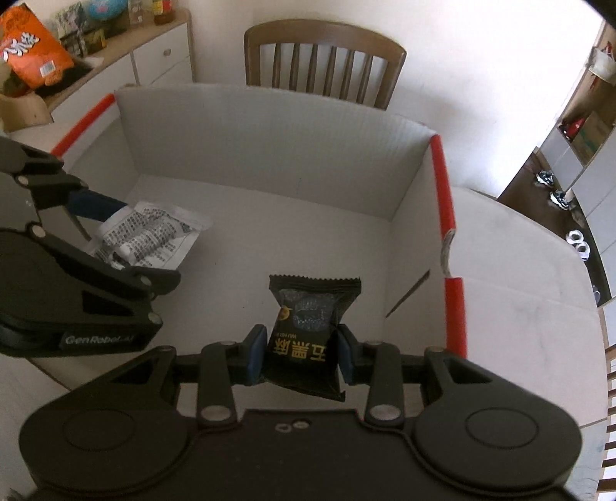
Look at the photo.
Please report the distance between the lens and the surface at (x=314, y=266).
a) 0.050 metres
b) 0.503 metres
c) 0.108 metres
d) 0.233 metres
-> d
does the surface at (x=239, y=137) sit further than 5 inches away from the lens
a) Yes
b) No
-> a
